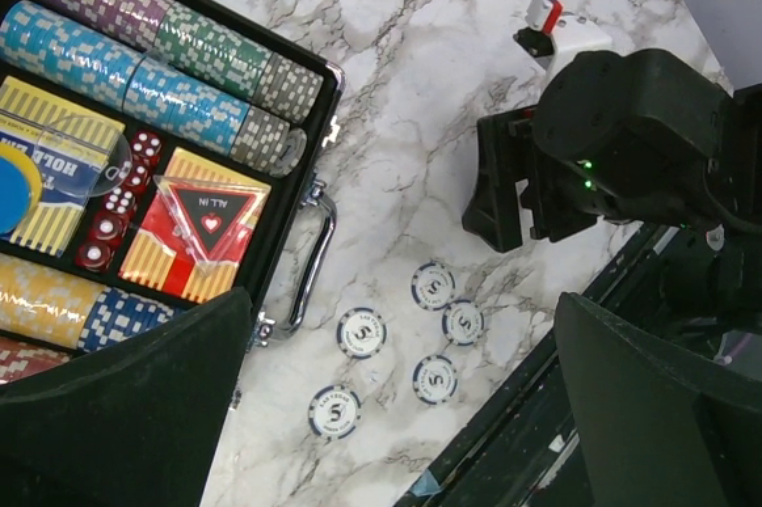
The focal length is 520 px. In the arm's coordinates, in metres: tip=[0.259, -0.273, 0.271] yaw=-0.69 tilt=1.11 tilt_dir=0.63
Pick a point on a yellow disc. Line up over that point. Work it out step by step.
Yellow disc: at (13, 155)
Where the gripper would land: (269, 320)
Gap right in the picture ≈ -0.149 m
Gap up in the picture ≈ 0.093 m
Picture right, in the arm's axes = (cos(yaw), sin(yaw)) = (cos(-0.69), sin(-0.69)) = (0.771, -0.637)
Picture up, in the arm's axes = (-sin(yaw), cos(yaw)) = (0.637, 0.771)
Move = gap right × picture right + gap up × picture up = -0.149 × (0.771, -0.637) + 0.093 × (0.637, 0.771) = (-0.056, 0.167) m
New position = tip + move = (0.259, -0.273) + (-0.056, 0.167) = (0.203, -0.106) m
Distance to move = √((-0.056)² + 0.167²) = 0.176 m
Already lined up (within 0.02 m)? 0.176 ≥ 0.02, so no
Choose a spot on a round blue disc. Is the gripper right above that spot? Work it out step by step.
Round blue disc: at (13, 181)
Where the gripper would land: (269, 320)
Gap right in the picture ≈ -0.147 m
Gap up in the picture ≈ 0.077 m
Picture right, in the arm's axes = (cos(yaw), sin(yaw)) = (cos(-0.69), sin(-0.69)) = (0.771, -0.637)
Picture up, in the arm's axes = (-sin(yaw), cos(yaw)) = (0.637, 0.771)
Move = gap right × picture right + gap up × picture up = -0.147 × (0.771, -0.637) + 0.077 × (0.637, 0.771) = (-0.064, 0.153) m
New position = tip + move = (0.259, -0.273) + (-0.064, 0.153) = (0.195, -0.120) m
Distance to move = √((-0.064)² + 0.153²) = 0.166 m
Lined up (within 0.02 m)? 0.166 ≥ 0.02, so no
